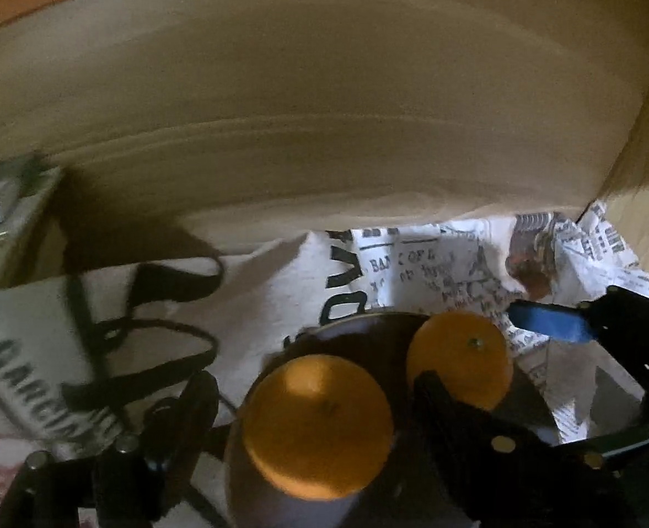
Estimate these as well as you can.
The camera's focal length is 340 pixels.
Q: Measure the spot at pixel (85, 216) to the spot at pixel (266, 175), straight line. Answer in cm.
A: Best guess: 11 cm.
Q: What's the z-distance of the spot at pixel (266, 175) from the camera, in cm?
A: Maybe 19 cm.
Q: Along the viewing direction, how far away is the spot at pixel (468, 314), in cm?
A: That's 18 cm.
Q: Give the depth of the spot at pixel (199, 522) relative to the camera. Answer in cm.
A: Roughly 12 cm.
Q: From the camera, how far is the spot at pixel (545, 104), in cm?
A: I'd say 20 cm.
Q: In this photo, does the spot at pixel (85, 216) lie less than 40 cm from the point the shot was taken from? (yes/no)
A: yes
